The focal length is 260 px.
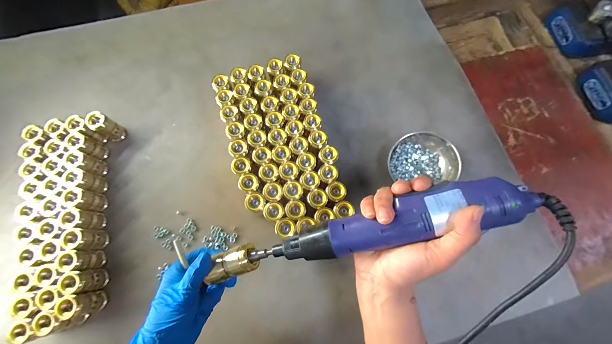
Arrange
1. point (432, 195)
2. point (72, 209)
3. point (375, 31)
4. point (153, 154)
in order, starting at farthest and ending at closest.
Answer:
point (375, 31) > point (153, 154) > point (72, 209) > point (432, 195)

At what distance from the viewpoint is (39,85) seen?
566 mm

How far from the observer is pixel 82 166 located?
43.8cm

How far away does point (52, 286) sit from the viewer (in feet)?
1.238

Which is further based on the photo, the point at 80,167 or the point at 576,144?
the point at 576,144

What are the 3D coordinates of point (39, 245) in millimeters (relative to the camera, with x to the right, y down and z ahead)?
(-396, 109, 391)

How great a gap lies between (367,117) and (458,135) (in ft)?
0.585

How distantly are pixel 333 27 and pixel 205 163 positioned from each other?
382 millimetres

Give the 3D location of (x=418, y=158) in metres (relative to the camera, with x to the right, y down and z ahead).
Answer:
(0.201, -0.024, 0.471)

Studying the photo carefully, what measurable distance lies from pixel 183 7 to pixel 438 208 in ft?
2.140

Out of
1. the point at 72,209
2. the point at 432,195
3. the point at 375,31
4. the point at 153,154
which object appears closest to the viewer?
the point at 432,195

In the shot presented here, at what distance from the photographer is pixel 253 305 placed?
42.6cm

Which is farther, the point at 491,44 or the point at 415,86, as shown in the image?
the point at 491,44

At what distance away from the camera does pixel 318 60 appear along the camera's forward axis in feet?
1.758

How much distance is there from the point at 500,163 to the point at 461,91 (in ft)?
0.523

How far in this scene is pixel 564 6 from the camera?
1.928 ft

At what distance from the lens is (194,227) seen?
1.492ft

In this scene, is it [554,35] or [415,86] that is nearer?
[415,86]

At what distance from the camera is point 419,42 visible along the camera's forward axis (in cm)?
54.7

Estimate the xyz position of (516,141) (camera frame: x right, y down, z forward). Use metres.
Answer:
(0.409, -0.058, 0.511)

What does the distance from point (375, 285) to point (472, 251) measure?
29.7 centimetres

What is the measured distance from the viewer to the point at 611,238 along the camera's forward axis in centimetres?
45.3

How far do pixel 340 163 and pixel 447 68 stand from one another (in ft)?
1.014
